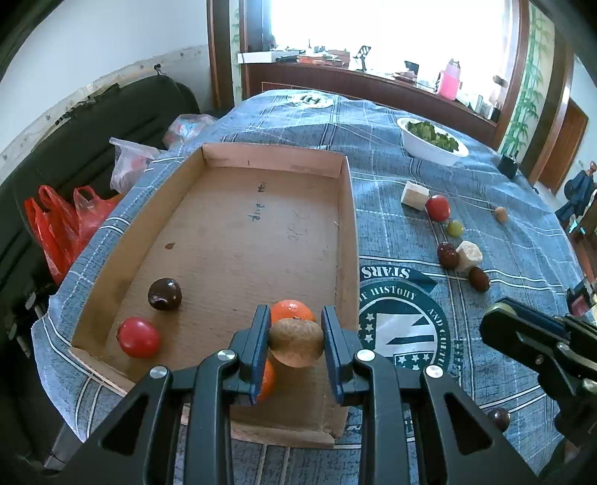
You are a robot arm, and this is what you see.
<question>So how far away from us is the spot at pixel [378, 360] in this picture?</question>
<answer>7.3 centimeters</answer>
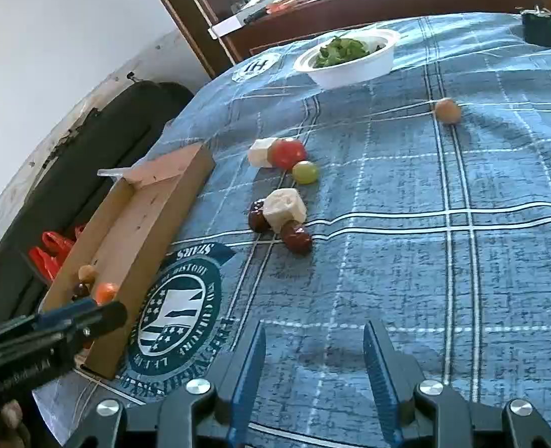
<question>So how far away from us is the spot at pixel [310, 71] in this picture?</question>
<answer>34.7 centimeters</answer>
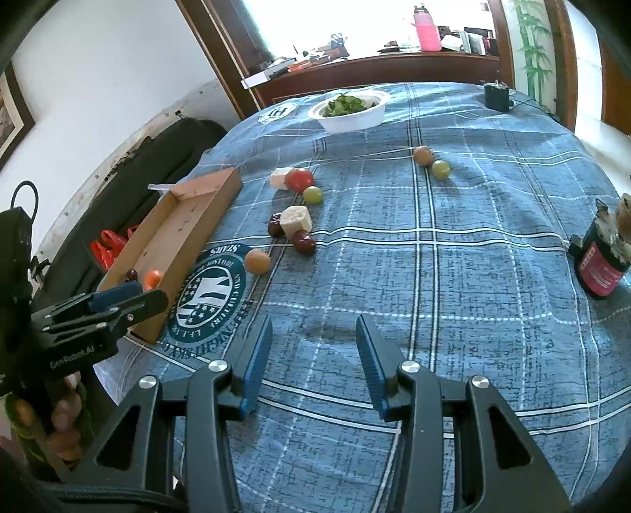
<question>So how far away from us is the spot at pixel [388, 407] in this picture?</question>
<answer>6.2 centimeters</answer>
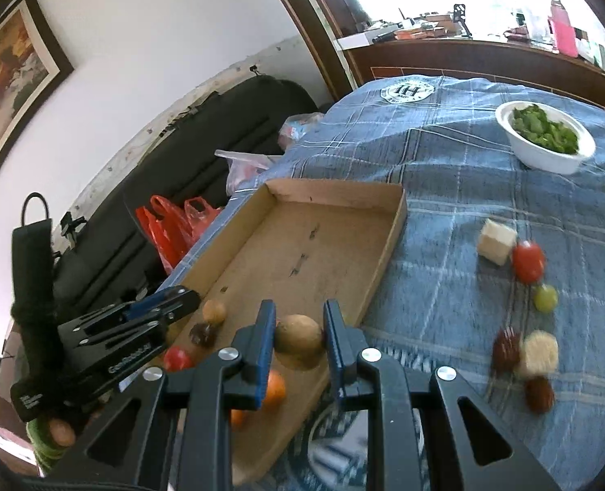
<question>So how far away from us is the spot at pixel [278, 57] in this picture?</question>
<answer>115.3 centimeters</answer>
